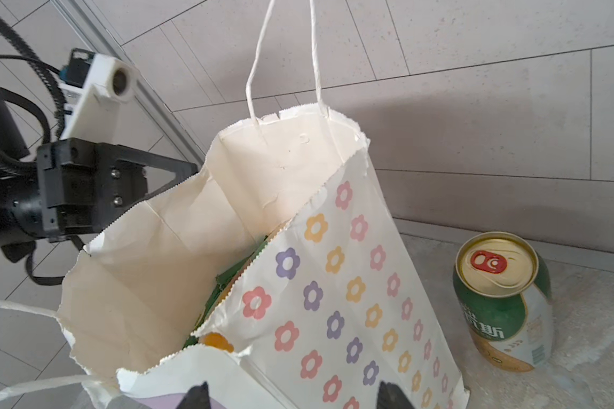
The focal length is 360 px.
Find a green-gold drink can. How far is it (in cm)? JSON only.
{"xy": [500, 278], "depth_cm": 26.1}
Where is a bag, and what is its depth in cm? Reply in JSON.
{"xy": [322, 323], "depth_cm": 17.0}
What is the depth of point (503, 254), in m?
0.27
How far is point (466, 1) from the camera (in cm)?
27.3
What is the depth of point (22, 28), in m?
0.55
